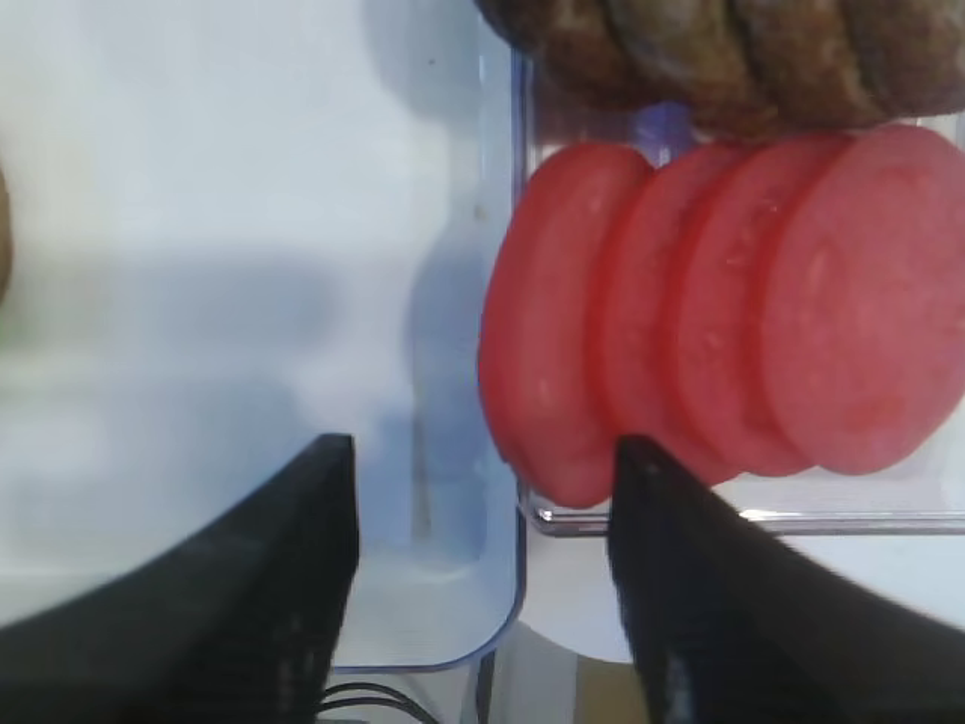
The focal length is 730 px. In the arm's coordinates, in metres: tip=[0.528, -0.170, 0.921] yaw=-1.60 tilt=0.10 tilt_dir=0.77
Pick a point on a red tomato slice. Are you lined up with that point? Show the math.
Red tomato slice: at (551, 433)
Going straight down, the gripper lands at: (491, 434)
Error right in the picture: about 0.012 m
Error up in the picture: about -0.002 m
Picture right, in the arm's axes = (cos(yaw), sin(yaw)) = (cos(-1.60), sin(-1.60)) = (-0.029, -1.000)
Picture up, in the arm's axes = (-sin(yaw), cos(yaw)) = (1.000, -0.029)
Move = error right * picture right + error up * picture up = 0.012 * (-0.029, -1.000) + (-0.002) * (1.000, -0.029) = (-0.002, -0.012) m
Goal = tip + move = (0.528, -0.170) + (-0.002, -0.012) = (0.526, -0.182) m
Distance to move = sqrt((-0.002)^2 + (-0.012)^2) = 0.012 m
Lined up (within 0.02 m)? 0.012 < 0.02, so yes
